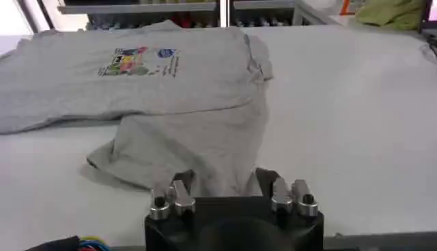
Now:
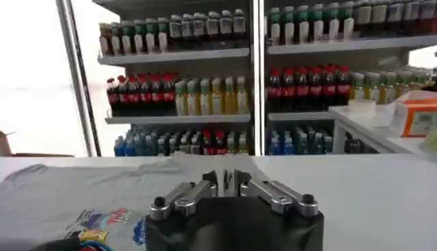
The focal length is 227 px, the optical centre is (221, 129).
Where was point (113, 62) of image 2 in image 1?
out of view
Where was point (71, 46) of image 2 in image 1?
out of view
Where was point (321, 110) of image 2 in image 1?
out of view
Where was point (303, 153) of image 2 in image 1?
hidden
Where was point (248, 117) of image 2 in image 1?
[213, 5]
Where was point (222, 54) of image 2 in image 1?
out of view
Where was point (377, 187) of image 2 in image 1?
[304, 44]
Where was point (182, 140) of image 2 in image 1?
hidden
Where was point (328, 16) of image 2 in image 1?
out of view
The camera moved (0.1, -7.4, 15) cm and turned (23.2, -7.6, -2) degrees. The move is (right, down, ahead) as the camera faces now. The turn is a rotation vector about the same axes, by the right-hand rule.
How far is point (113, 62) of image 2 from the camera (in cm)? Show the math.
Match in image 1: out of view, so can't triangulate
Depth by eye ≈ 131.9 cm
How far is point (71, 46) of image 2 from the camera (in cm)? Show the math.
Match in image 1: out of view, so can't triangulate
Depth by eye ≈ 196.3 cm
